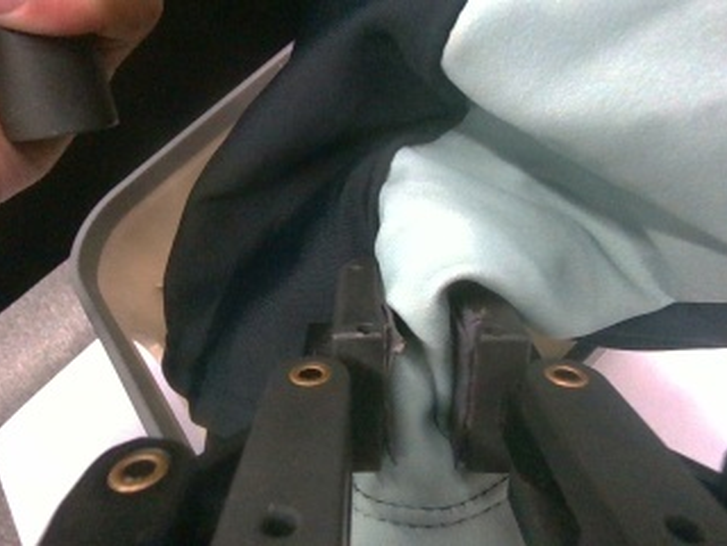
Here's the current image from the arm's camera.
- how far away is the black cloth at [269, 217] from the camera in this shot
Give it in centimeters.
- 13.8 centimeters
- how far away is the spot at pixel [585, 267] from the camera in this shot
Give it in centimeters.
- 10.3 centimeters
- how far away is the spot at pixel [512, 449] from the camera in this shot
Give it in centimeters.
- 7.8 centimeters
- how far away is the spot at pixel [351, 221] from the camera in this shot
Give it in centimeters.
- 12.9 centimeters
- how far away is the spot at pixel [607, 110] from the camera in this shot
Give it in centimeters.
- 10.1 centimeters
